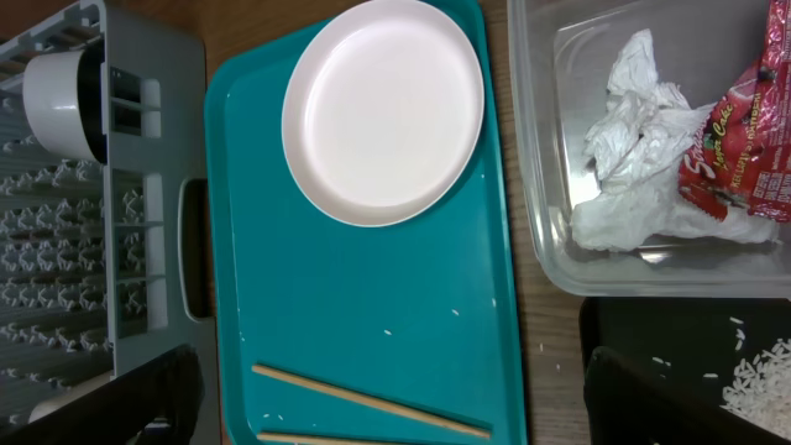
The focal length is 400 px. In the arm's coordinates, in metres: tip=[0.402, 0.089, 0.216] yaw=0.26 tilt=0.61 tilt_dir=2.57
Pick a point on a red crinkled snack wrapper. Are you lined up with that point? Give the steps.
Red crinkled snack wrapper: pixel (734, 171)
Going straight down, the gripper lands at: (522, 270)
Error right in the picture ≈ 0.109 m
Error up in the picture ≈ 0.061 m
Picture right, in the arm's axes = (cos(yaw), sin(yaw)) = (cos(0.26), sin(0.26)) = (0.966, 0.257)
Picture up, in the arm's axes = (-sin(yaw), cos(yaw)) = (-0.257, 0.966)
Move = error right * picture right + error up * picture up = 0.109 * (0.966, 0.257) + 0.061 * (-0.257, 0.966) = (0.090, 0.087) m
New position = tip + move = (0.402, 0.089) + (0.090, 0.087) = (0.492, 0.176) m
Distance to move = sqrt(0.090^2 + 0.087^2) = 0.125 m
Lined up (within 0.02 m)? 0.125 >= 0.02, so no
